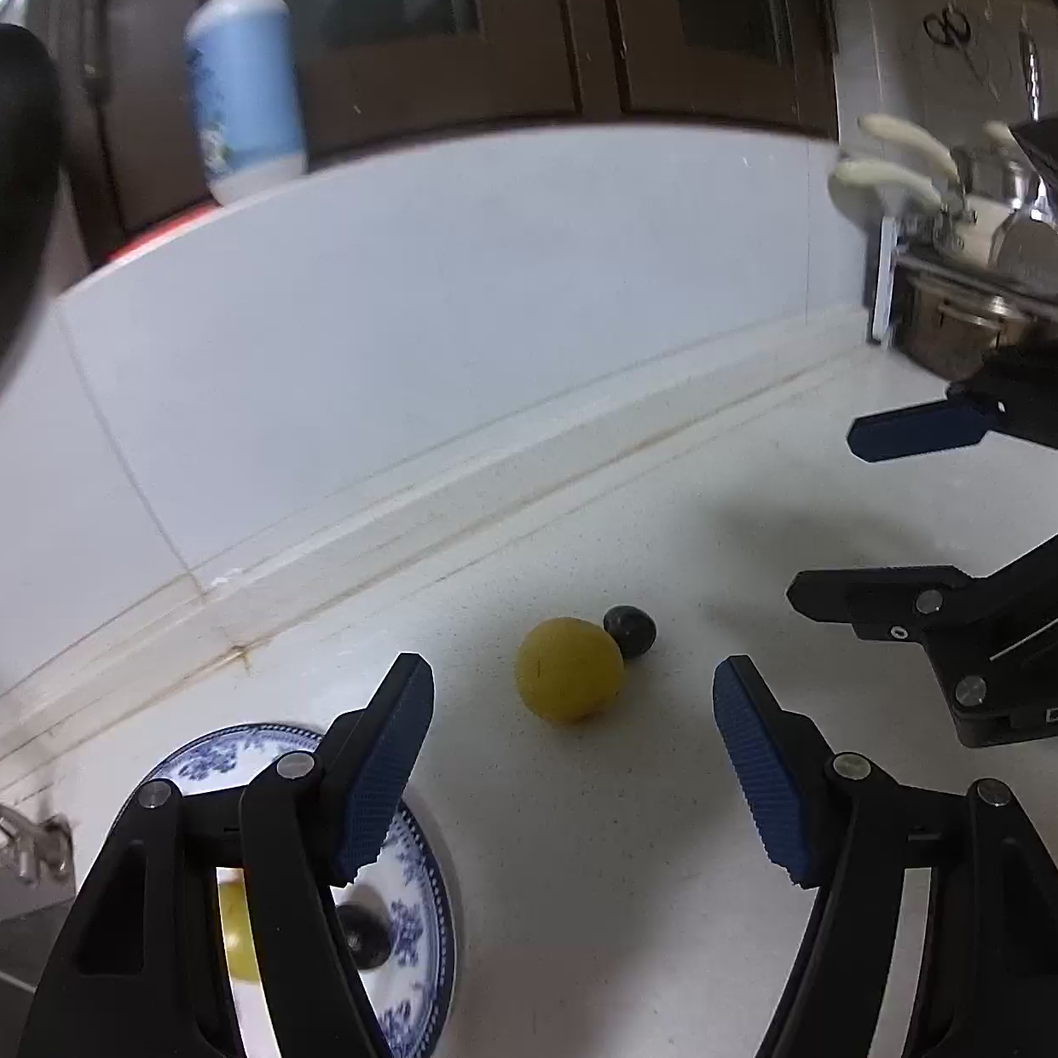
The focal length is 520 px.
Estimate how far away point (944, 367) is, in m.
0.458
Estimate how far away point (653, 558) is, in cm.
31.5
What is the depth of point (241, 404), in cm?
23.8
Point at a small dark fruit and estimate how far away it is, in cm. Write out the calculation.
Position in the image: (631, 630)
Edge pixels: (617, 605), (645, 652)
Span in pixels = sqrt((645 - 617)**2 + (652 - 605)**2) = 55 px
Real span ~ 2.7 cm
Depth = focal length * real span / span in pixels = 520 * 2.7 / 55 = 25.5 cm
